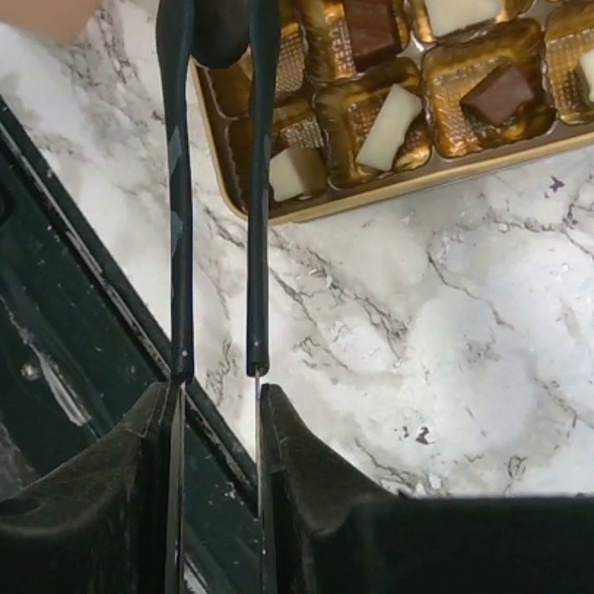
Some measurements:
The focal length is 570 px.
> How far must the jaws travel forward to reach the level of the gold tray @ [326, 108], in inches? A rough figure will do.
6
> Left of the end effector or right of it, where's the gold tray?
right
